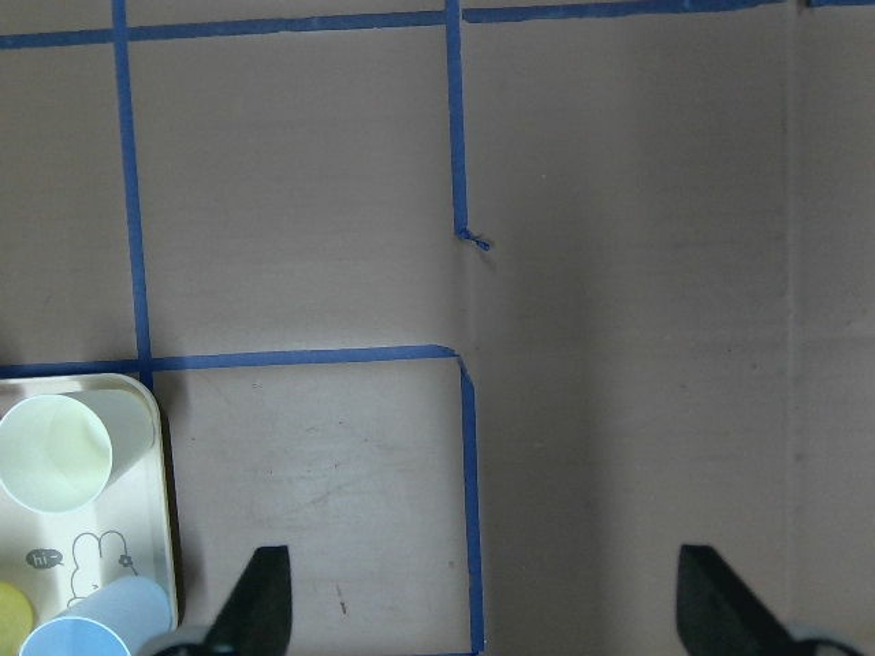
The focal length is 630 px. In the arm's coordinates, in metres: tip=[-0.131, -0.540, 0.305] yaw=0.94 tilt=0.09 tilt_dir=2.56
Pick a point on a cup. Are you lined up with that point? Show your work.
Cup: at (69, 444)
Going straight down, the gripper lands at: (463, 397)
Gap right in the image ~ -0.298 m
Gap up in the image ~ -0.032 m
Image right, in the arm's axes = (cos(yaw), sin(yaw)) = (cos(0.94), sin(0.94)) = (0.590, 0.808)
Image up, in the arm's axes = (-sin(yaw), cos(yaw)) = (-0.808, 0.590)
Move = gap right * image right + gap up * image up = -0.298 * (0.590, 0.808) + (-0.032) * (-0.808, 0.590) = (-0.150, -0.260) m
Target = tip + move = (-0.131, -0.540) + (-0.150, -0.260) = (-0.281, -0.800) m
Distance to move = sqrt((-0.150)**2 + (-0.260)**2) = 0.300 m
Lined up (within 0.02 m)? 0.300 >= 0.02, so no
